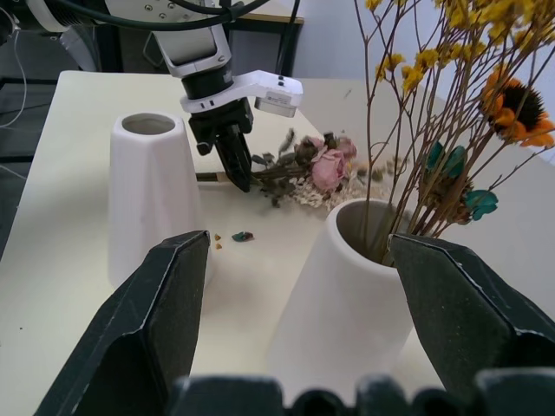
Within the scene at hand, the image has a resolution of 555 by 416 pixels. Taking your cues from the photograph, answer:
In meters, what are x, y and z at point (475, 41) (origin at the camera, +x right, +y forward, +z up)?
(0.071, 0.120, 0.059)

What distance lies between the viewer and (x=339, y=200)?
17.29 inches

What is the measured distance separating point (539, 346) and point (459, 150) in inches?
4.40

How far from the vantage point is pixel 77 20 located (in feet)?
0.933

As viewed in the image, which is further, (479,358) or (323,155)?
(323,155)

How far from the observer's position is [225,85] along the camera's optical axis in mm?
322

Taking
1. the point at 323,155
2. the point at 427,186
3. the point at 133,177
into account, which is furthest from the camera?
the point at 323,155

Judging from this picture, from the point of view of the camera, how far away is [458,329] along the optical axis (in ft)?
0.230

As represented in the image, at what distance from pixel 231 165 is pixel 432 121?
24.3 cm

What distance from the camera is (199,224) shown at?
256mm

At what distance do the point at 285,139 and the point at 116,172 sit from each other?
1.213 ft

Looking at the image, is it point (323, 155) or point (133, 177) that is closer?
point (133, 177)

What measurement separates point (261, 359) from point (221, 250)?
119 millimetres

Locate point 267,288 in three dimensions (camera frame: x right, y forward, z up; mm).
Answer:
(-6, 316, -74)

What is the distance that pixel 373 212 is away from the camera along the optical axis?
0.619ft

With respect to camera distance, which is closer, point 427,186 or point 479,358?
point 479,358

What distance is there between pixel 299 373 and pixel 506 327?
0.164 metres

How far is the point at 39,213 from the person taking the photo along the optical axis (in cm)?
34.9

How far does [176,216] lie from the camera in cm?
22.9

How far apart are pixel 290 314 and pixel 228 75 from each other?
225 mm

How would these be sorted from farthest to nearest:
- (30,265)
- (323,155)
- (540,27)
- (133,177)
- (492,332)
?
1. (323,155)
2. (30,265)
3. (133,177)
4. (540,27)
5. (492,332)

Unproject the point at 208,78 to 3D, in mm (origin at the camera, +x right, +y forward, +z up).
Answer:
(-60, 314, 119)

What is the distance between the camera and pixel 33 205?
14.06 inches
